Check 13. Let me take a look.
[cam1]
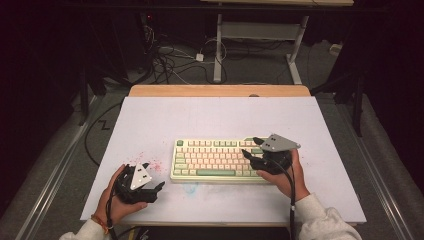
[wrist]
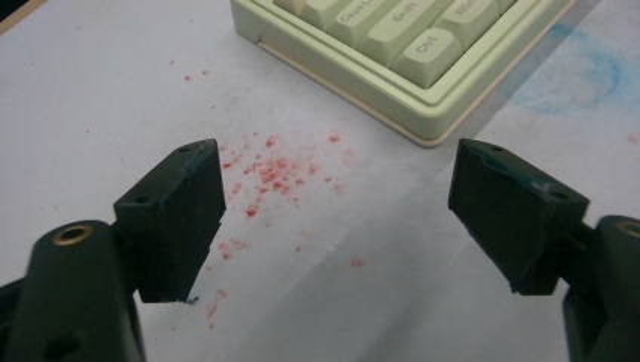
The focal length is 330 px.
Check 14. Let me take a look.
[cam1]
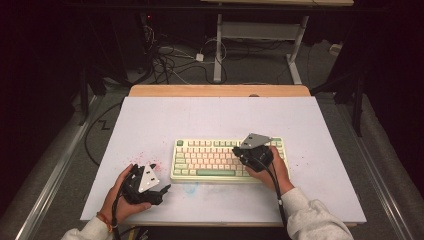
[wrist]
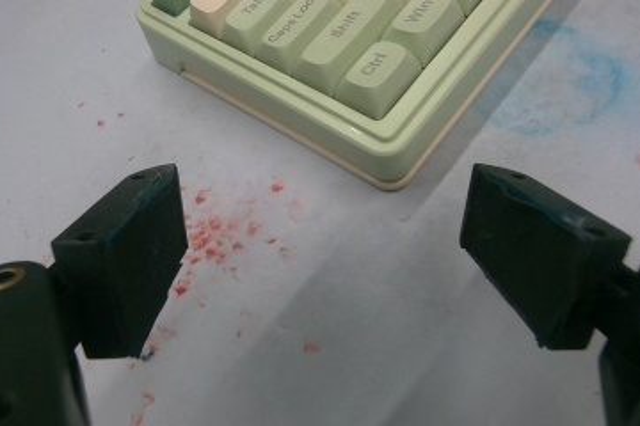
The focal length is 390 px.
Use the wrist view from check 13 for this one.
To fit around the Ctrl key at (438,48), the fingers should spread 2.2 centimeters.
